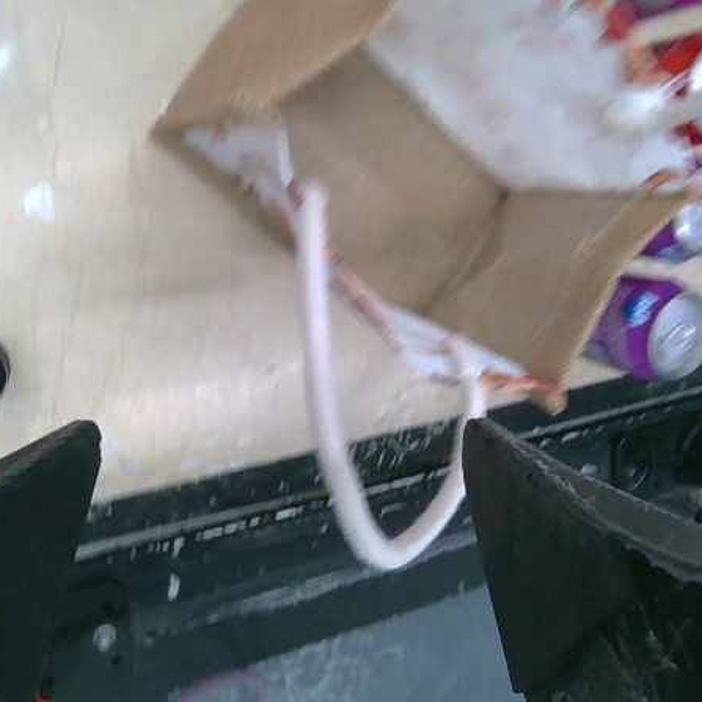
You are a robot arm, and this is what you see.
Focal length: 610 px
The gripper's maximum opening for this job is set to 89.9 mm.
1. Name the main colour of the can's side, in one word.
Purple
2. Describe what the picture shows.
A blurry wrist-camera view shows dark gripper fingers near an open paper bag with a white rope handle, lying on a pale, worn surface with purple cans at the right.
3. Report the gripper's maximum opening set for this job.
The gripper's maximum opening is set to 89.9 mm.
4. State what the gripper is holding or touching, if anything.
The right finger appears to be at or overlapping the white rope handle, but a firm grip can't be confirmed from this view.
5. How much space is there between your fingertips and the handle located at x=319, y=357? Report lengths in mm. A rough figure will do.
51
